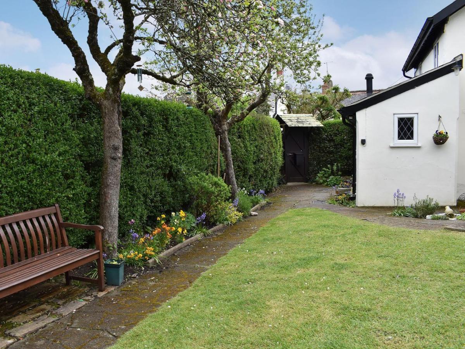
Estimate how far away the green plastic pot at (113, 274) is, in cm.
493.8
